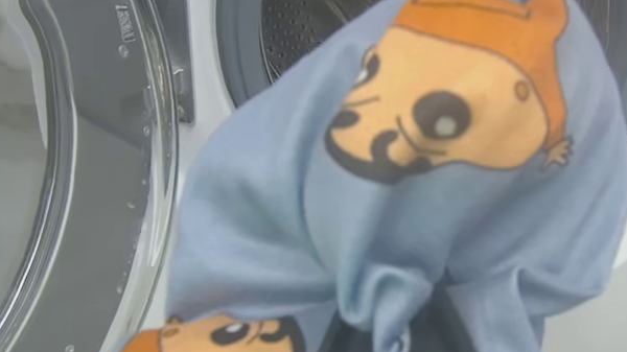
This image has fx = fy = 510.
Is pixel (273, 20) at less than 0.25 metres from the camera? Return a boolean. false
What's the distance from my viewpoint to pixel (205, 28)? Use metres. 0.36
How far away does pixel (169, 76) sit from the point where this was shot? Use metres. 0.36
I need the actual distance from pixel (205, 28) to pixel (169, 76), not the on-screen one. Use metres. 0.04
